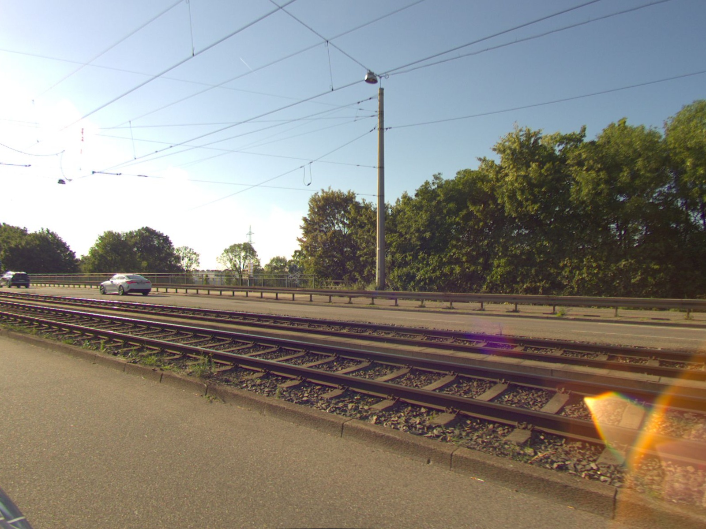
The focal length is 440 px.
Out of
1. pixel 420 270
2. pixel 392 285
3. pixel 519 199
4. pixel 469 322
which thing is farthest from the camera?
pixel 392 285

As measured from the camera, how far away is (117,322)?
37.9 ft

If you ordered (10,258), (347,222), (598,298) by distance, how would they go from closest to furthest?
1. (598,298)
2. (347,222)
3. (10,258)

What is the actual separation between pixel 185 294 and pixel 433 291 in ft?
58.5

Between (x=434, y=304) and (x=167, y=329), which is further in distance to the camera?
(x=434, y=304)

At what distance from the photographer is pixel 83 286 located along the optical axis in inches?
1590

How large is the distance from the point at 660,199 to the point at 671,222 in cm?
116

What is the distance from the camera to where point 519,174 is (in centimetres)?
2251

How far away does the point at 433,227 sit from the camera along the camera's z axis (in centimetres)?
2409

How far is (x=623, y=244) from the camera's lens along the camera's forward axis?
19271 mm

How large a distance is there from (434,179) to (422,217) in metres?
2.25

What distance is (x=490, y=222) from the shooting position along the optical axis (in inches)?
876

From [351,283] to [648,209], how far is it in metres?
17.1

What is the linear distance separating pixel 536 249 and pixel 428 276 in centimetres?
552

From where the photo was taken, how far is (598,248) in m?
21.0

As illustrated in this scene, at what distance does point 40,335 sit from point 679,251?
74.1 feet

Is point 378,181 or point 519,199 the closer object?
point 519,199

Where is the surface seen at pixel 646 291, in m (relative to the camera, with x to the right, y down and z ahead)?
(11.75, 1.05, 18.35)

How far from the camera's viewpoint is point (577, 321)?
15.8 meters

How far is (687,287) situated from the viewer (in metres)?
18.3

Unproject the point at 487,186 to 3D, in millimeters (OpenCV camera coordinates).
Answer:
(7952, -4509, 26572)

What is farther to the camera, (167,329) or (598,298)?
(598,298)

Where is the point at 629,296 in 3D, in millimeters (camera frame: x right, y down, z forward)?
(11339, 1258, 18731)
